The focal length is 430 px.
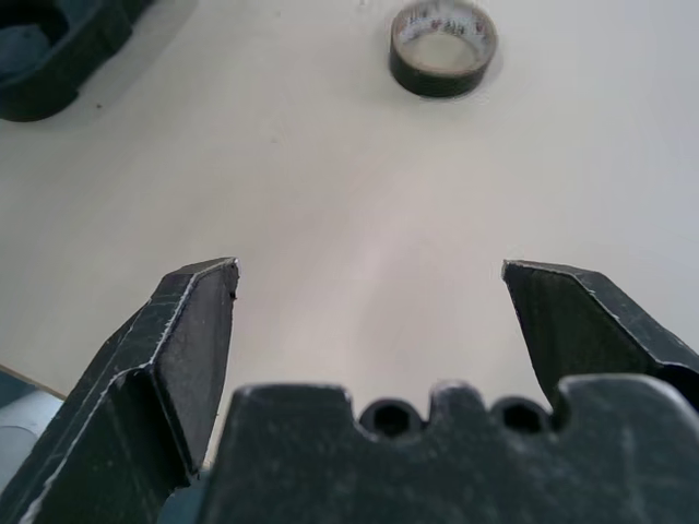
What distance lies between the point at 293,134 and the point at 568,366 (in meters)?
0.178

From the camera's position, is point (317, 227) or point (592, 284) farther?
point (317, 227)

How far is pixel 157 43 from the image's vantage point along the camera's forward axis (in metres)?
0.239

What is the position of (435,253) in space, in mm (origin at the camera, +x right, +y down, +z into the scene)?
(40, -2, 198)

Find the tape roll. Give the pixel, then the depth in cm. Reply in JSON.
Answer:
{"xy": [442, 45], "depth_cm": 24.1}

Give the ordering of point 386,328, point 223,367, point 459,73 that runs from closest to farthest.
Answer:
point 223,367 < point 386,328 < point 459,73

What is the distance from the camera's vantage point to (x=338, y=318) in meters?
0.186

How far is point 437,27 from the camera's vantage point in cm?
24.2

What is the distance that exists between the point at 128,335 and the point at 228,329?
33 mm

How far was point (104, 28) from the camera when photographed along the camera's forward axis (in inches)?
8.67

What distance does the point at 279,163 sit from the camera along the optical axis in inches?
8.48

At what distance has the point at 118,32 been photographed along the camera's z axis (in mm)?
230

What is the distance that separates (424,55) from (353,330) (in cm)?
15.7

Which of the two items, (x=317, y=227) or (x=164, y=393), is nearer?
(x=164, y=393)

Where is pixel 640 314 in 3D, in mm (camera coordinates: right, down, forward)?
(46, 9, 68)

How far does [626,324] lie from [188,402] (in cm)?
6.8

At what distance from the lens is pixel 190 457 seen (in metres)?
0.067

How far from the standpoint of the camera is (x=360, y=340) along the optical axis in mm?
182
